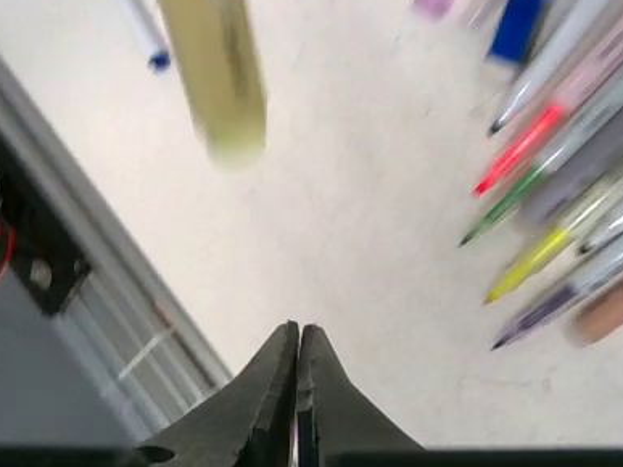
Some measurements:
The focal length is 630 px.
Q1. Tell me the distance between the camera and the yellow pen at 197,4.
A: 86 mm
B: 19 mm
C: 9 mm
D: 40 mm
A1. A

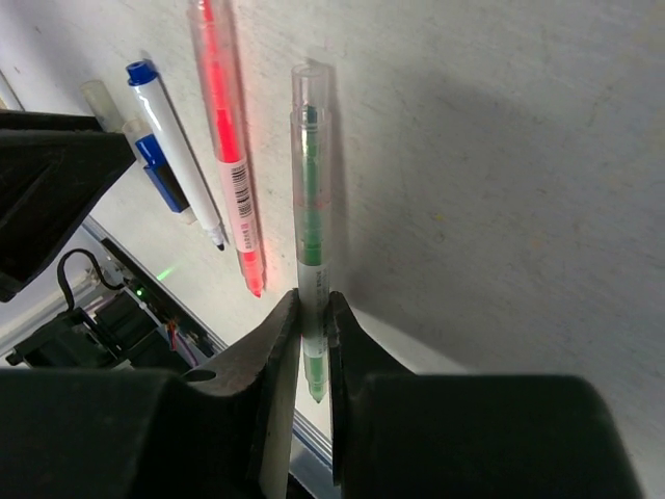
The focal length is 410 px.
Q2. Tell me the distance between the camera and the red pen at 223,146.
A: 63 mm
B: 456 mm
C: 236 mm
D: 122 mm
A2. D

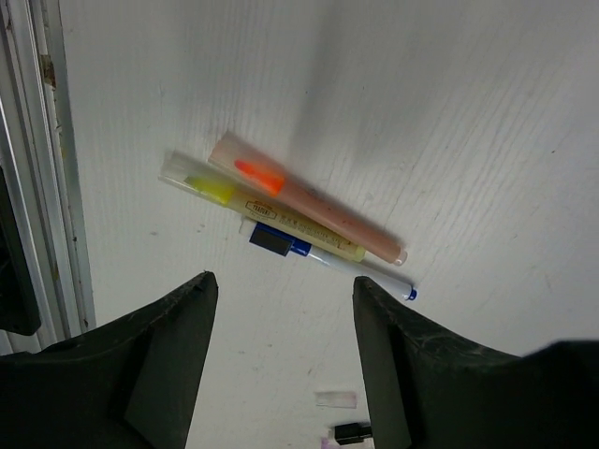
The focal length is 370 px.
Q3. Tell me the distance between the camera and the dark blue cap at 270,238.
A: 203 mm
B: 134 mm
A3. A

